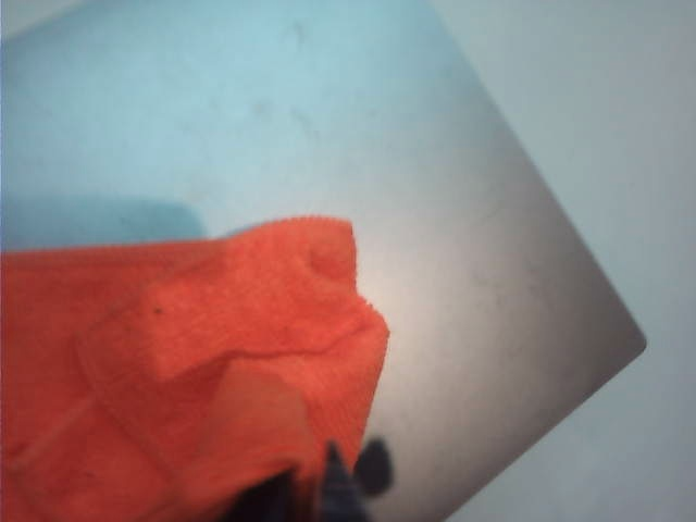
Prompt: In this photo, which edge of the rag located at <197, 348> faces toward the lid located at <489, 273>: right or left?
Response: right

Prompt: With a barrier placed midway between the lid located at <489, 273> and the rag located at <197, 348>, which side of it in the image, left or right, would the arm reach to grab the lid located at <489, 273>?
Response: right

